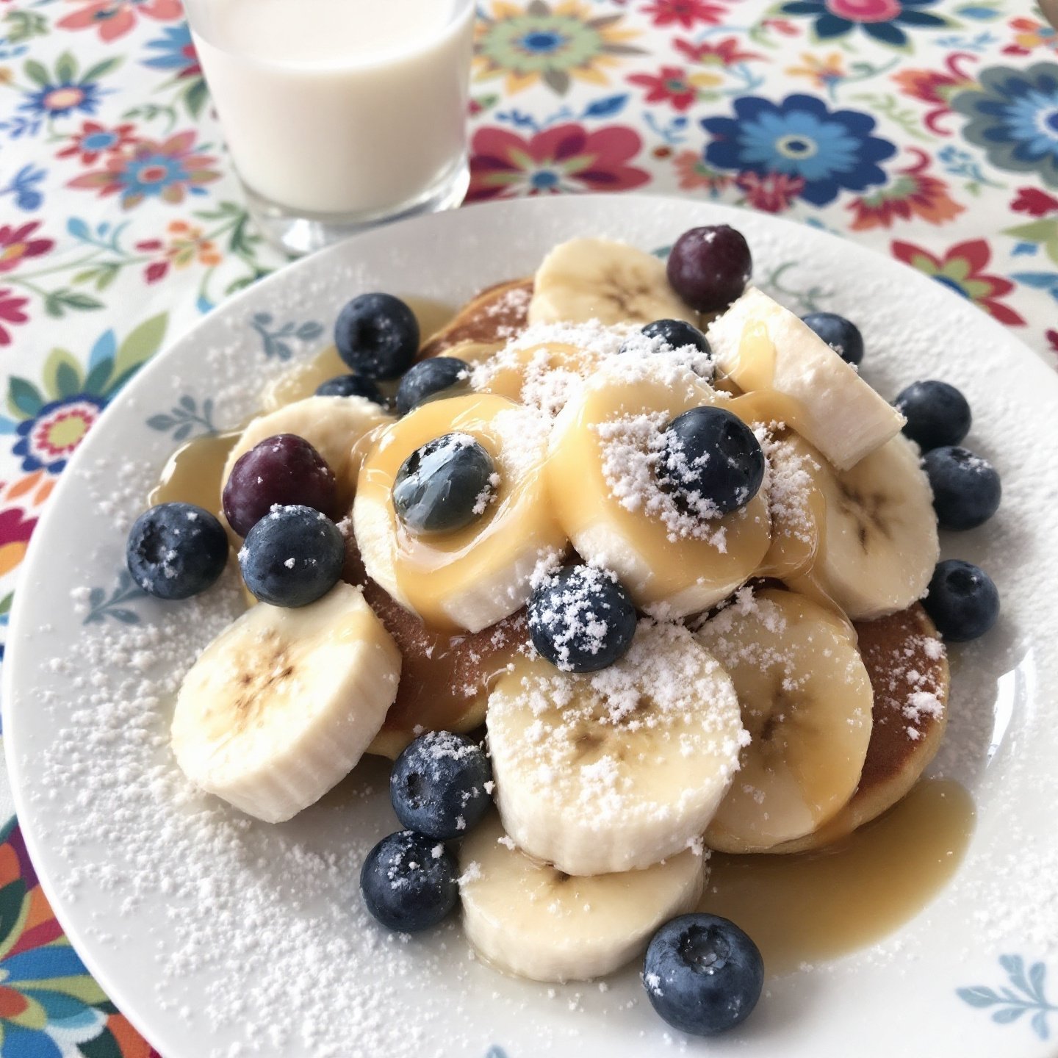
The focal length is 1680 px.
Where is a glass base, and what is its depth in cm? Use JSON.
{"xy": [346, 225], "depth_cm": 33.0}
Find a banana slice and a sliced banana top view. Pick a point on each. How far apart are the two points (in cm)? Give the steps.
Banana slice: at (789, 718), depth ≈ 23.6 cm
Sliced banana top view: at (635, 494), depth ≈ 22.6 cm
Offset across the image ≈ 3.8 cm
Depth offset = 23.6 − 22.6 = 1.0 cm
Total distance = √(offset across the image² + depth offset²) = √(3.8² + 1.0²) = 3.9 cm
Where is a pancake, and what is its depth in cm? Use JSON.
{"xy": [893, 719], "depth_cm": 24.0}
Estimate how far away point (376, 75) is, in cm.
30.8
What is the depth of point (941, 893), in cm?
22.4
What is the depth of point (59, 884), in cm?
22.0
